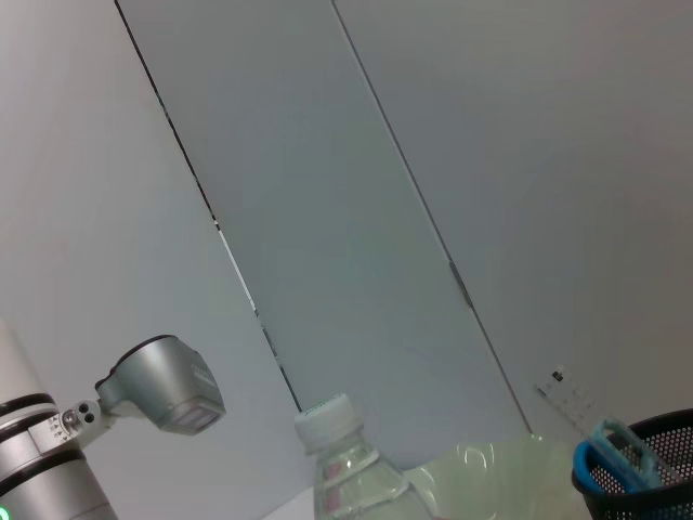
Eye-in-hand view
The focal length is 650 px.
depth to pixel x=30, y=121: 83 centimetres.
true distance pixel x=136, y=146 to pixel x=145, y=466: 42 centimetres.
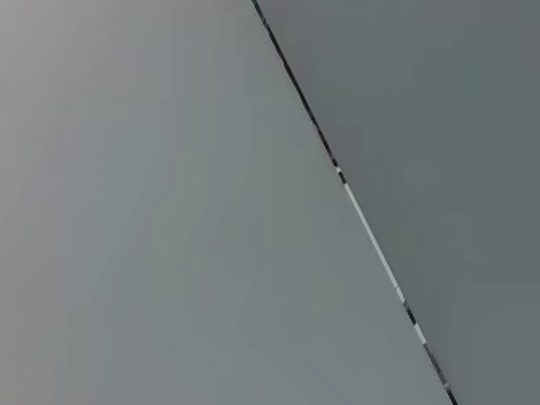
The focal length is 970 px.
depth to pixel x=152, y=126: 91 centimetres.
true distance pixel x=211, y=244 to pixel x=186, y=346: 10 centimetres.
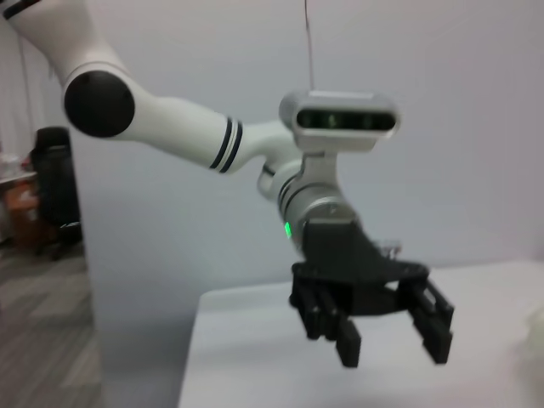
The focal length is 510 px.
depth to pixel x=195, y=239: 89 centimetres.
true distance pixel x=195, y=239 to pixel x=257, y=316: 21 centimetres.
